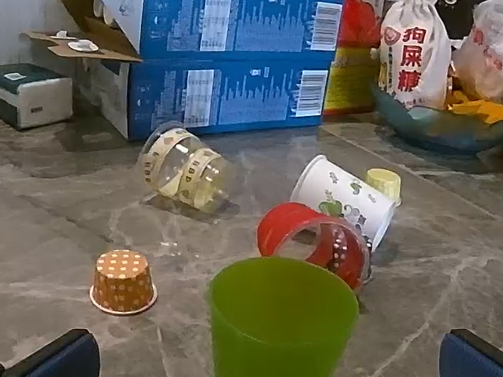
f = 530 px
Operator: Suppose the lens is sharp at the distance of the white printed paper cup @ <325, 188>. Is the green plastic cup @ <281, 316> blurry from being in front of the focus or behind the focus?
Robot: in front of the focus
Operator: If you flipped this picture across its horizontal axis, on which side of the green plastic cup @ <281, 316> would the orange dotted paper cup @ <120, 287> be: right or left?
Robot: left
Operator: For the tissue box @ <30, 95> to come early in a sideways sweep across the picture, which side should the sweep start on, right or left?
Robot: left
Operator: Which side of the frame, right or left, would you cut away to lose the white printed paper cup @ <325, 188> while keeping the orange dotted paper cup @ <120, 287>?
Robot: right
